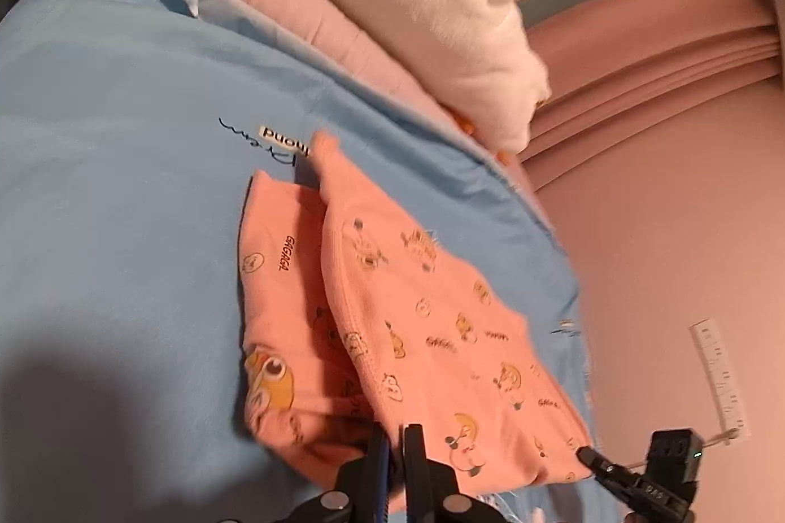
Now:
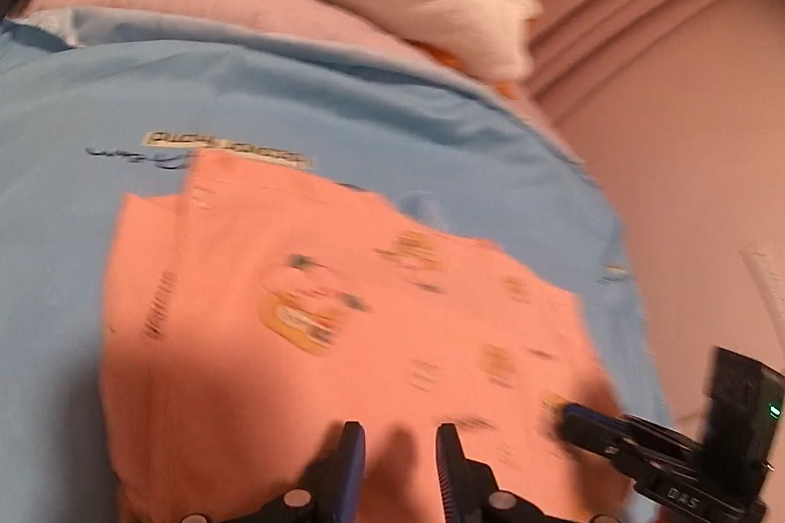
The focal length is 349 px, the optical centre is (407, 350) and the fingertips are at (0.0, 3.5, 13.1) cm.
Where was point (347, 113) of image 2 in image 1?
[391, 157]
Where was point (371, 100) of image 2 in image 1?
[411, 152]
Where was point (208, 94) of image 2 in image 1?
[301, 109]
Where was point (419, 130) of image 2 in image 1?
[438, 183]
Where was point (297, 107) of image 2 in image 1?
[358, 142]
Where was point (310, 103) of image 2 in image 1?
[368, 141]
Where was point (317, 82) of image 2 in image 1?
[377, 127]
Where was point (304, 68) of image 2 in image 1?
[371, 113]
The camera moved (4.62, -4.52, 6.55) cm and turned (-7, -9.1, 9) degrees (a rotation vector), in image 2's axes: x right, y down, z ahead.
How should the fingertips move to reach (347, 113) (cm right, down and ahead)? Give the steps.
Match in image 1: (391, 157)
Lens distortion: too large to triangulate
Depth by eye ~ 22.3 cm
Right of the camera ~ -4.7 cm
Down from the camera ~ -18.5 cm
From the fingertips = (right, down, depth) - fingertips = (-4.7, -18.5, 22.3) - (0.0, 3.5, 13.1) = (-4.7, -22.0, 9.2) cm
Would closing now pinch that exact spot? no
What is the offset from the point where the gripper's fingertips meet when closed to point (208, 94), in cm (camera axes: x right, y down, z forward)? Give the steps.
Match in image 1: (301, 109)
Lens distortion: too large to triangulate
Depth by eye ~ 15.2 cm
Right of the camera ~ -13.0 cm
Down from the camera ~ -16.7 cm
From the fingertips = (right, down, depth) - fingertips = (-13.0, -16.7, 15.2) - (0.0, 3.5, 13.1) = (-13.0, -20.2, 2.1) cm
Would closing now pinch that exact spot? no
